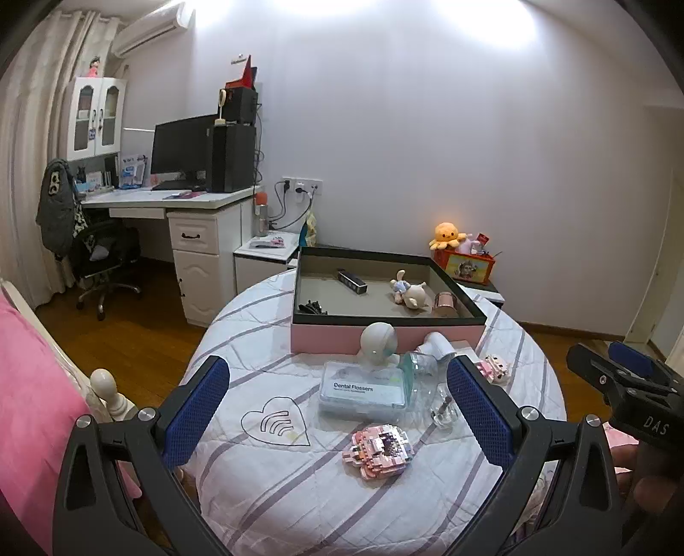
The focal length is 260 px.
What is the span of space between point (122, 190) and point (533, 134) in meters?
2.98

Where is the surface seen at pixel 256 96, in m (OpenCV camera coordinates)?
(-0.448, -1.050, 1.178)

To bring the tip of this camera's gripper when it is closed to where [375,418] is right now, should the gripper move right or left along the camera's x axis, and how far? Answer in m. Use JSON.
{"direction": "right", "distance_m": 0.041}

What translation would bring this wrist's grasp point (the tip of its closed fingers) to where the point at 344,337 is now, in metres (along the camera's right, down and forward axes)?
(0.012, 0.036, 0.194)

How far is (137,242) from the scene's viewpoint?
1.47 metres

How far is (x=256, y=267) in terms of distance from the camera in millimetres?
1327

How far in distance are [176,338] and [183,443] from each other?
148.2cm

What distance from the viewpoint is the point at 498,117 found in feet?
3.68

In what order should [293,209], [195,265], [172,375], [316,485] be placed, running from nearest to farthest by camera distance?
[316,485] < [172,375] < [195,265] < [293,209]

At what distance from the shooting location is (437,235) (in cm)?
136.6

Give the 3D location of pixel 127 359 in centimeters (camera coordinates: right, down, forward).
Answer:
(-109.8, 41.2, 102.3)

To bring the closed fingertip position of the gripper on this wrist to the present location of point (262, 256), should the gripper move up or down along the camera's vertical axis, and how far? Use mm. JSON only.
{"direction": "up", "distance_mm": 158}

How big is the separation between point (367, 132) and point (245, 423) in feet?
4.86

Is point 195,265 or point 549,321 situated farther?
point 549,321

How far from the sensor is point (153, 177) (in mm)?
1524

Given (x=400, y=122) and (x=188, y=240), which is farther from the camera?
(x=400, y=122)

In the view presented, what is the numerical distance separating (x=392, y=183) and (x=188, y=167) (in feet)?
4.12

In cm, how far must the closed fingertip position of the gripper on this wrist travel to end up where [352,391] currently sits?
13.7

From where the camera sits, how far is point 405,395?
247mm

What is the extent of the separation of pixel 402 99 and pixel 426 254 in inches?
37.31

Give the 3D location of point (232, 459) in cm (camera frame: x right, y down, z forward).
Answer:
(-9.4, 16.3, 18.6)

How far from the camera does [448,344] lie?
30.3cm

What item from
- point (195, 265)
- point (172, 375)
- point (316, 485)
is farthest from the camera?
point (195, 265)

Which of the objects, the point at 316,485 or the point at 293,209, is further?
the point at 293,209

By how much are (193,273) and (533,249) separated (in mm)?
2094

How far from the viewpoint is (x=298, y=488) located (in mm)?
170

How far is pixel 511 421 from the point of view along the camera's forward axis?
58mm
